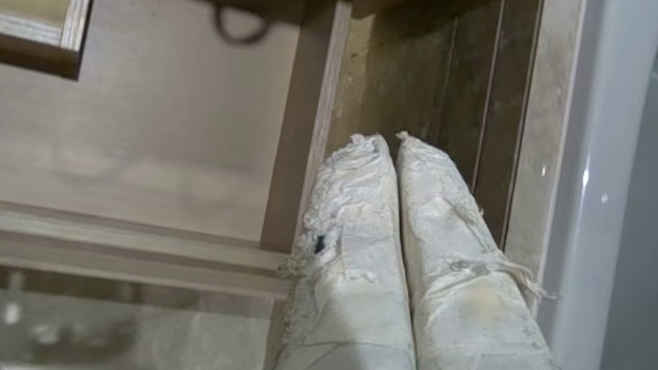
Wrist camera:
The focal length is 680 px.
Please tell me the depth of pixel column 353, row 32 as seen from the camera. Answer in mm. No need to be exact. Leave out the unit.
1016
If I drew a straight line from pixel column 560, row 178 to pixel column 146, row 196, how long would it be in mm? No need to be exact. Leave out the unit.
466
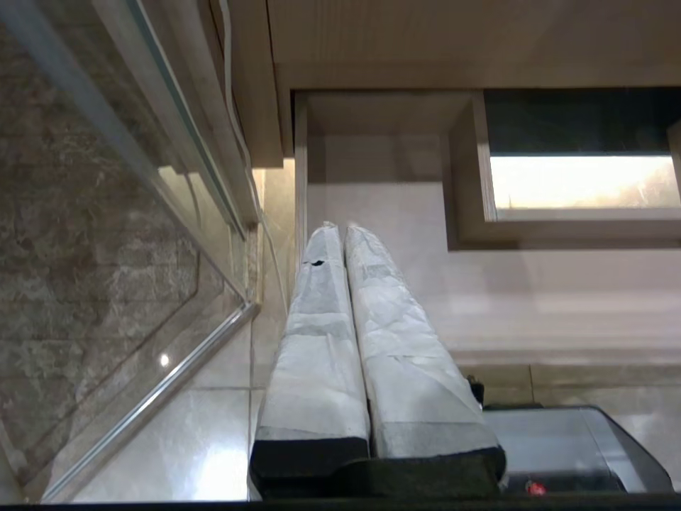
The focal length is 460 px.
Please tell me the depth of pixel column 422, row 205 as seen from the camera. Answer in mm. No need to be exact. Leave out the unit.
781
If I drew a straight line from pixel column 285, row 167 to pixel column 129, row 255, how long would it be in mm? No need to be exact. Leave out the unit.
390
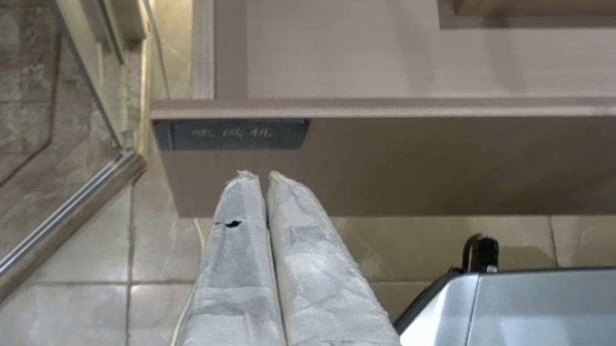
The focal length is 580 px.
Please tell me the depth of pixel column 587, row 253 as seen from the camera. Answer in mm. No need to be exact. Leave out the unit.
861
If I drew a straight line from pixel column 495, row 16 to pixel column 148, row 74, how long would it be in mm? No need to be exact. Leave out the unit.
453
